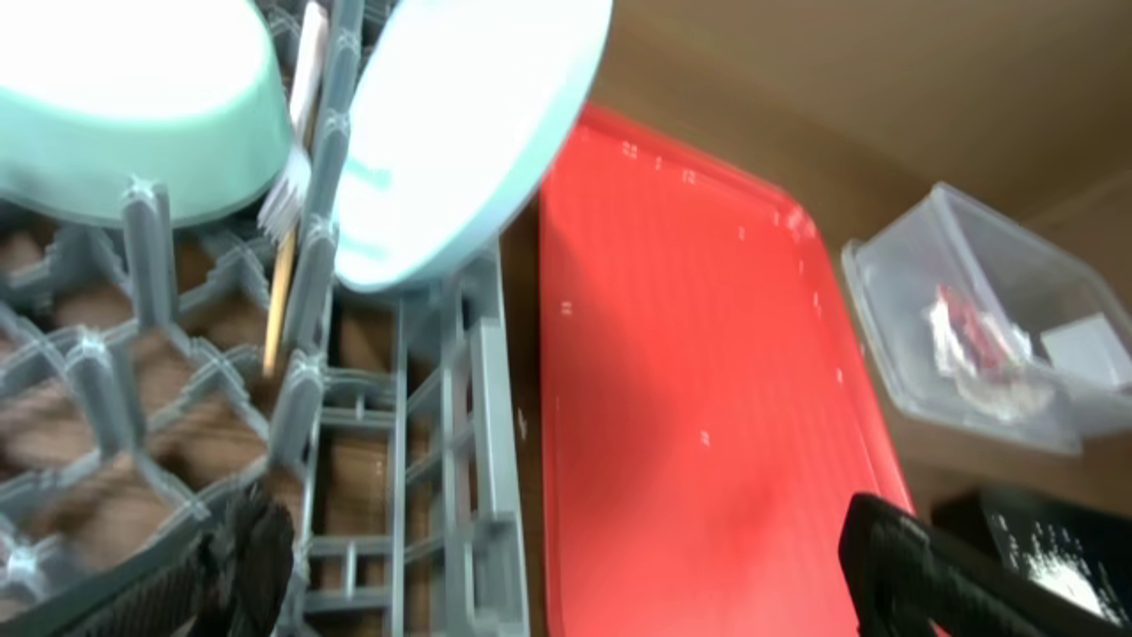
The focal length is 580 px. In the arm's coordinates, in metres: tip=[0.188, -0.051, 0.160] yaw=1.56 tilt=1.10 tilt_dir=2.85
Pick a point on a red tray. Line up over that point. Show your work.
Red tray: at (717, 443)
Going straight down, the gripper lands at: (354, 611)
Gap right in the picture ≈ 0.209 m
Gap up in the picture ≈ 0.111 m
Picture right, in the arm's axes = (cos(yaw), sin(yaw)) = (cos(1.56), sin(1.56)) = (0.011, 1.000)
Picture up, in the arm's axes = (-sin(yaw), cos(yaw)) = (-1.000, 0.011)
Move = gap right × picture right + gap up × picture up = 0.209 × (0.011, 1.000) + 0.111 × (-1.000, 0.011) = (-0.109, 0.210) m
Goal = tip + move = (0.188, -0.051) + (-0.109, 0.210) = (0.079, 0.159) m
Distance to move = √((-0.109)² + 0.210²) = 0.237 m
Lined up before the move (within 0.02 m)? 0.237 ≥ 0.02, so no
